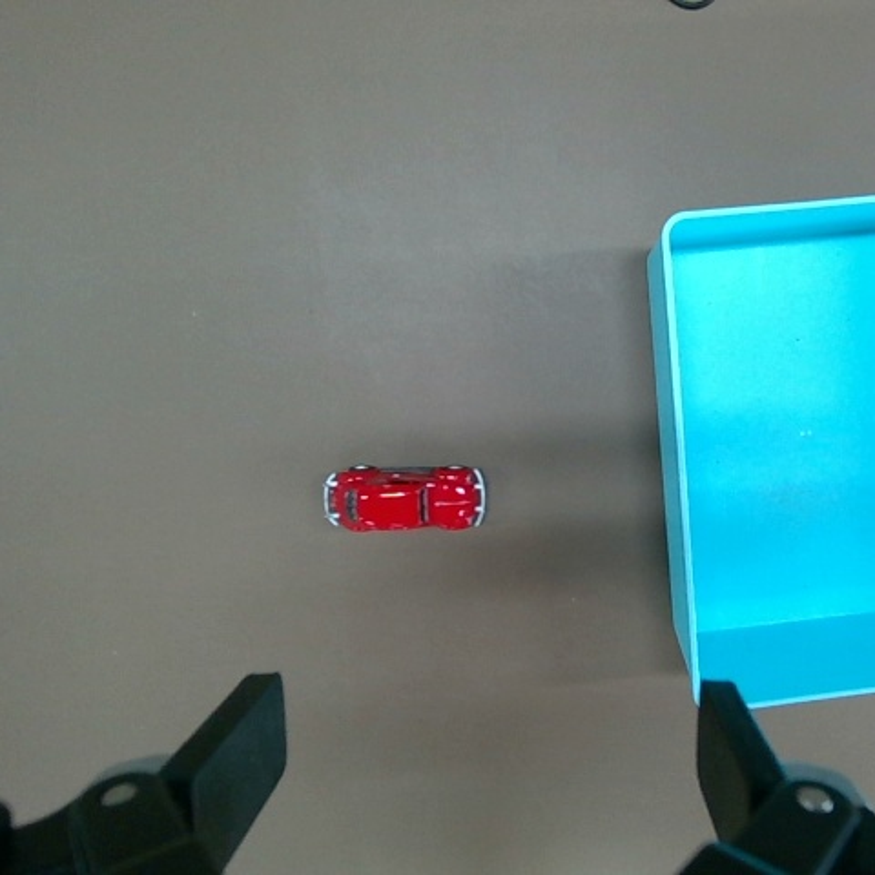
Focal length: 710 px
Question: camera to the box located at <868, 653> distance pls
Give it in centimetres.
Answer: 50.4 centimetres

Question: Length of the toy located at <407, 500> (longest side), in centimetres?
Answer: 11.4 centimetres

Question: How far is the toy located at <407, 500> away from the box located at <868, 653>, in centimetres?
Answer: 34.7 centimetres

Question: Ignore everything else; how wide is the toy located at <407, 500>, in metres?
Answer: 0.044 metres

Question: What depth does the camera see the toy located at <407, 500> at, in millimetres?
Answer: 494 millimetres

